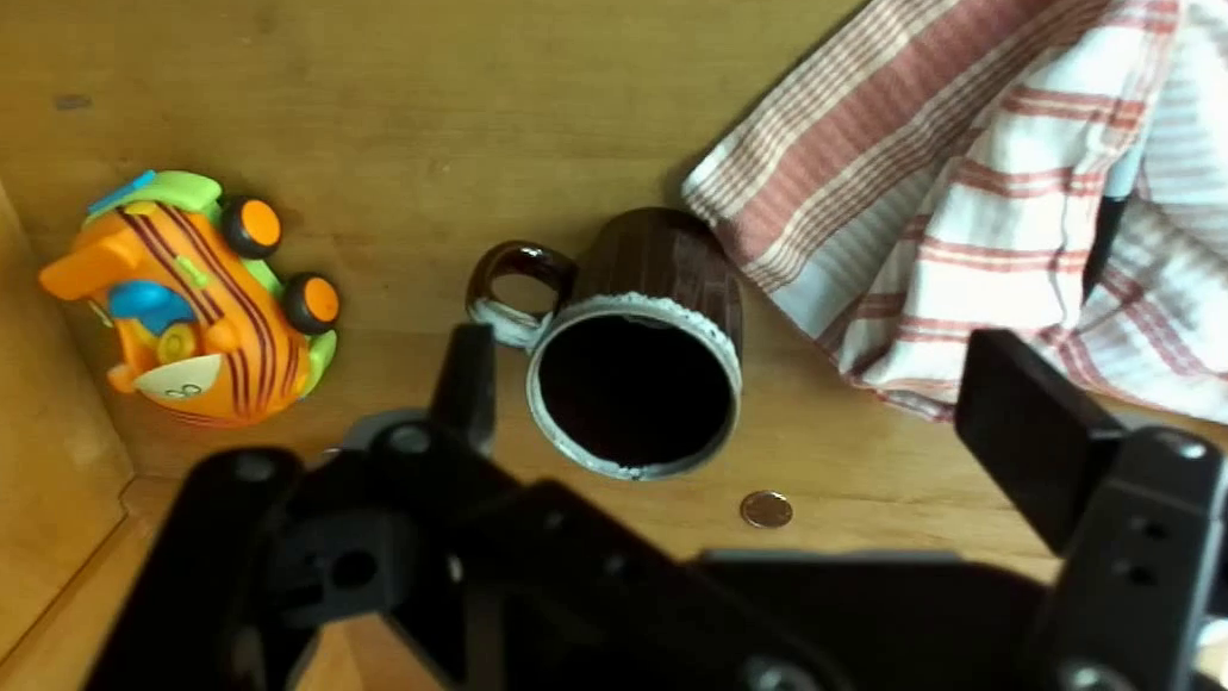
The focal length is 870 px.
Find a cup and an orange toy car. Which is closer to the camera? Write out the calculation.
Cup: at (660, 257), depth ≈ 30.3 cm
Orange toy car: at (207, 310), depth ≈ 36.6 cm
Comparison: 30.3 < 36.6
Answer: cup
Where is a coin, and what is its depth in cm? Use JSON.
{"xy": [767, 510], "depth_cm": 42.8}
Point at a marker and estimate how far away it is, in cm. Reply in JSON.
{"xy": [1105, 243], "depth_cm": 31.0}
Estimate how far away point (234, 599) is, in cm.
8.6
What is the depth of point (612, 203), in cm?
35.8
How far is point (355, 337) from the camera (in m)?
0.422
